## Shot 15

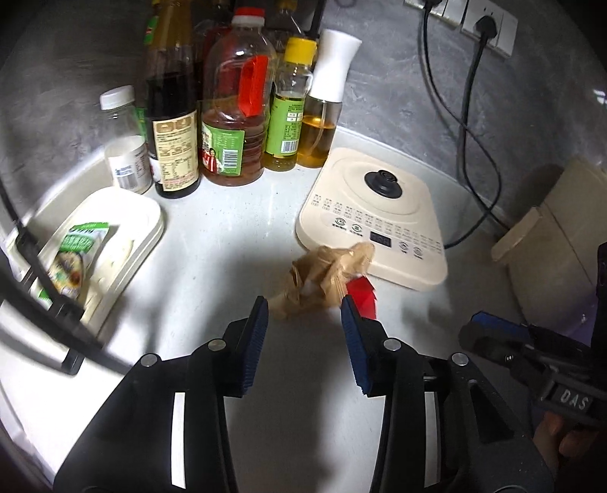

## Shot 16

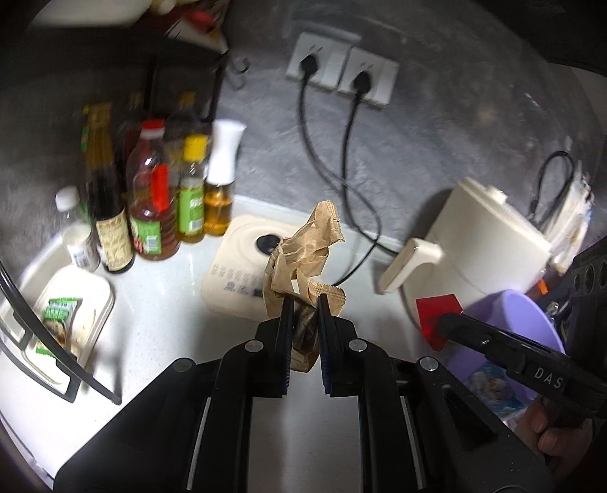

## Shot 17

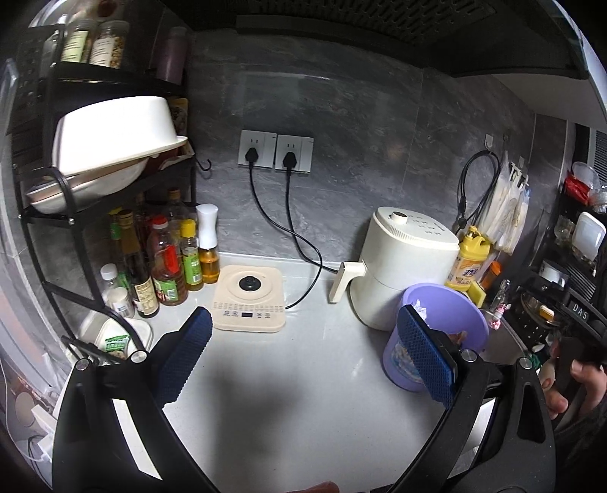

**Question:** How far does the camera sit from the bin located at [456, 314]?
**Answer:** In camera coordinates, the bin located at [456, 314] has a depth of 0.413 m.

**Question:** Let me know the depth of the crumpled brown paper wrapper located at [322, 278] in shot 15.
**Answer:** Along the camera's viewing axis, the crumpled brown paper wrapper located at [322, 278] in shot 15 is 0.181 m out.

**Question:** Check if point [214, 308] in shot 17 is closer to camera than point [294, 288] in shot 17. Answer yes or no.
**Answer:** Yes

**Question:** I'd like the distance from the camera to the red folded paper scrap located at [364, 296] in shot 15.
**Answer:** The distance from the camera to the red folded paper scrap located at [364, 296] in shot 15 is 0.185 m.

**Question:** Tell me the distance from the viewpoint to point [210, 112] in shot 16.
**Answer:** The distance between the camera and point [210, 112] in shot 16 comes out to 0.345 m.

